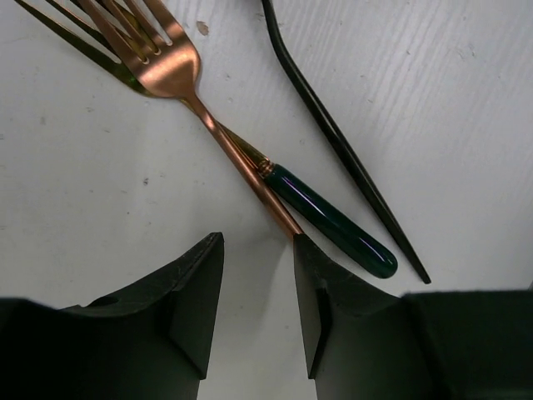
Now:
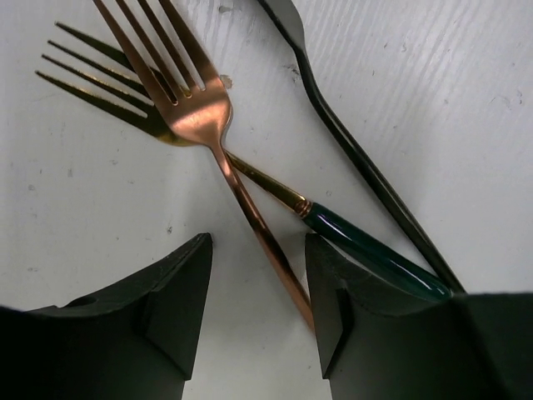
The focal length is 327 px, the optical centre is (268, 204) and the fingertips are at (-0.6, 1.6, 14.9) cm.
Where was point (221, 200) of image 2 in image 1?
[198, 150]
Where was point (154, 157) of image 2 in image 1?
[130, 107]
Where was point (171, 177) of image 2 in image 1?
[148, 126]
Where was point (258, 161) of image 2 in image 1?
[233, 110]
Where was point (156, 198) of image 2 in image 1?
[132, 148]
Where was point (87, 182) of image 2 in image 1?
[61, 130]
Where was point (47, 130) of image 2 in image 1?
[19, 73]
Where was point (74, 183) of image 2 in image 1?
[47, 132]
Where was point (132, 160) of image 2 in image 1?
[107, 108]
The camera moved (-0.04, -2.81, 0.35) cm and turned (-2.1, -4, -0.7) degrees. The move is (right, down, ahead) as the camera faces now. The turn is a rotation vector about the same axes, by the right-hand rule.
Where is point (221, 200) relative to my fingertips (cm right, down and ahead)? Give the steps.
In image 1: (198, 150)
Lens distortion: small
Without the rotation = (198, 150) rotated by (2.1, 4, 0.7) degrees = (222, 138)
Parallax in y = 138 − 200 = -62 px
Pixels from centre = 138 − 204 = -66 px
Depth = (focal length × move down − pixels from centre × move ahead) ÷ parallax = (327 × (-2.81) − (-66) × 0.35) ÷ (-62) = (-918.87 − (-23.1)) ÷ (-62) = -895.77 ÷ (-62) = 14.4 cm
Right of the camera = (x − centre x) × depth ÷ focal length = (221 − 268) × 14.4 ÷ 327 = -2.1 cm
Down from the camera = (y − centre y) × depth ÷ focal length = (200 − 204) × 14.4 ÷ 327 = -0.2 cm
Offset = (right, down, depth) − fingertips = (-2.1, -0.2, 14.4) − (-0.6, 1.6, 14.9) = (-1.5, -1.8, -0.5) cm
Between the fingers? maybe
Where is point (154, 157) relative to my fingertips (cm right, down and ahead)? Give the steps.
In image 1: (130, 107)
Lens distortion: small
Without the rotation = (130, 107) rotated by (2.1, 4, 0.7) degrees = (156, 95)
Parallax in y = 95 − 157 = -62 px
Pixels from centre = 95 − 204 = -109 px
Depth = (focal length × move down − pixels from centre × move ahead) ÷ parallax = (327 × (-2.81) − (-109) × 0.35) ÷ (-62) = (-918.87 − (-38.15)) ÷ (-62) = -880.72 ÷ (-62) = 14.2 cm
Right of the camera = (x − centre x) × depth ÷ focal length = (154 − 268) × 14.2 ÷ 327 = -5.0 cm
Down from the camera = (y − centre y) × depth ÷ focal length = (157 − 204) × 14.2 ÷ 327 = -2.0 cm
Offset = (right, down, depth) − fingertips = (-5.0, -2.0, 14.2) − (-0.6, 1.6, 14.9) = (-4.4, -3.6, -0.7) cm
Between the fingers? no
